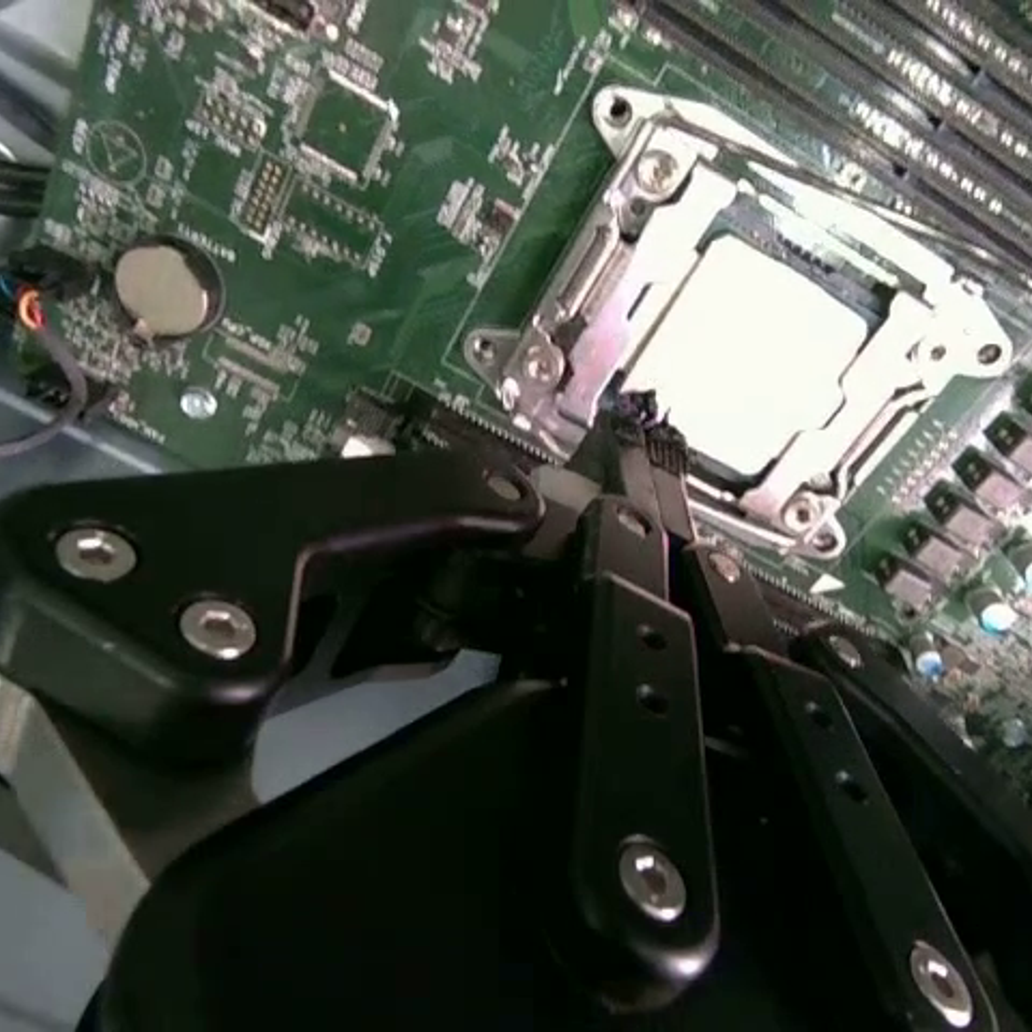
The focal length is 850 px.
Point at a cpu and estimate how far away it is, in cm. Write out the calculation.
Location: (749, 357)
Endpoints: (694, 446), (805, 277)
Size in pixels = √((805 - 694)² + (446 - 277)²) = 202 px
Physical size ≈ 4.2 cm
Distance from the camera = focal length · physical size / size in pixels = 850 · 4.2 / 202 = 17.7 cm
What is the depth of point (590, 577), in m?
0.101
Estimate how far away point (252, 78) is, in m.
0.165
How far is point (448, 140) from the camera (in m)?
0.169
